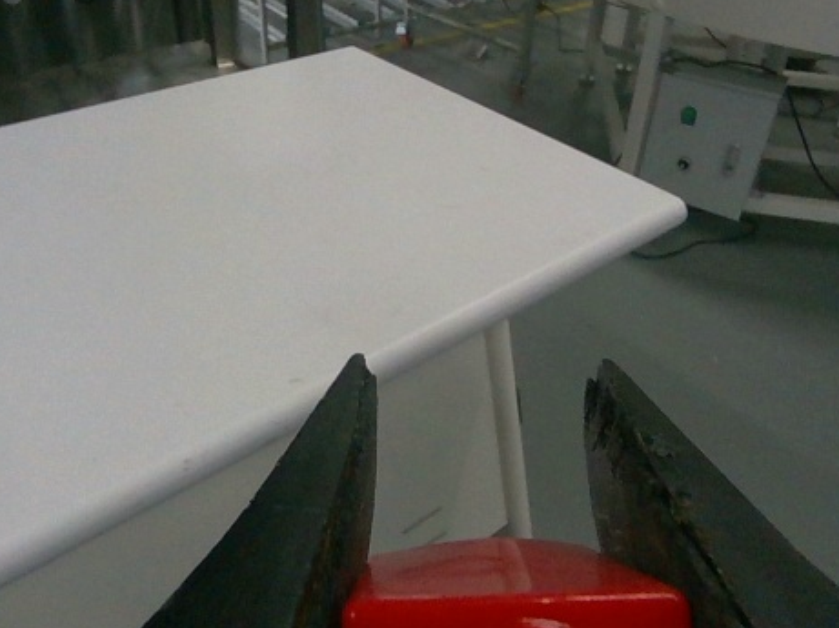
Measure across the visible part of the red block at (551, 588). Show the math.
Actual size ≈ 3.2 cm
Edge pixels: (355, 588), (674, 588)
Apparent size = 674 − 355 = 319 px
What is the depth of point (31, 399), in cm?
41.4
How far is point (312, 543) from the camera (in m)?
0.067
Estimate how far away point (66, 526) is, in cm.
34.7
